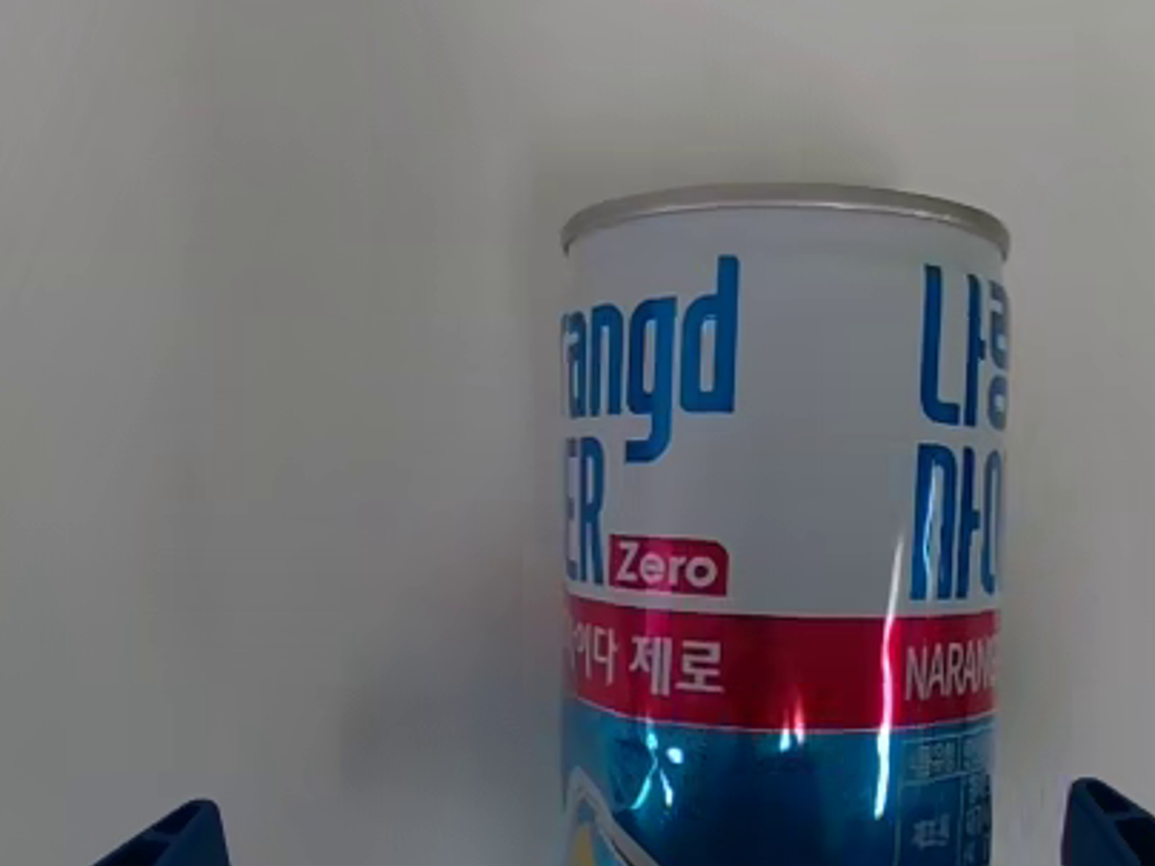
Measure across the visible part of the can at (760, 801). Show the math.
True span ~ 4.7 cm
Endpoints: (564, 795), (990, 808)
Span in pixels = sqrt((990 - 564)**2 + (808 - 795)**2) = 426 px
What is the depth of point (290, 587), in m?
0.154
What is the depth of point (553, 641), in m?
0.157
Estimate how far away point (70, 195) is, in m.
0.155
